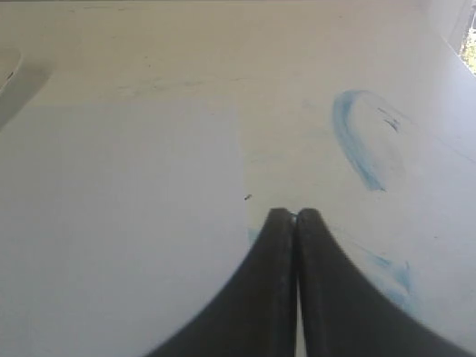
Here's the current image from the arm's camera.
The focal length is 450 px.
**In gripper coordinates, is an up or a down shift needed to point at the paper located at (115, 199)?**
Shift down.

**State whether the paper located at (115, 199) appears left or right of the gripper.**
Left, as far as I can tell.

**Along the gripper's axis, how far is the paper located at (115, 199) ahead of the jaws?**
Roughly 7.7 in.

